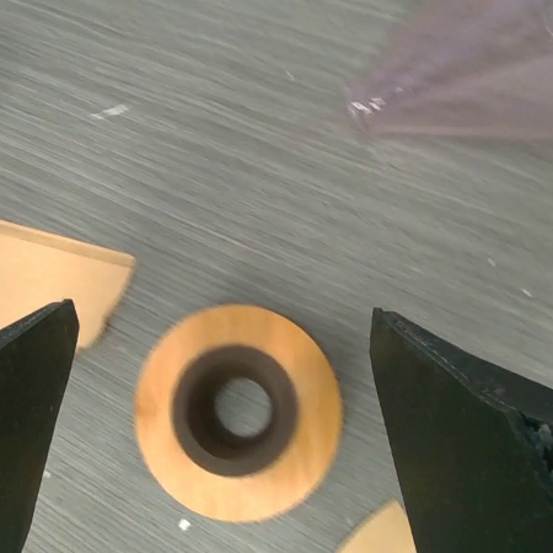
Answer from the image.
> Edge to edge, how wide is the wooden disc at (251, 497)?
9.9 centimetres
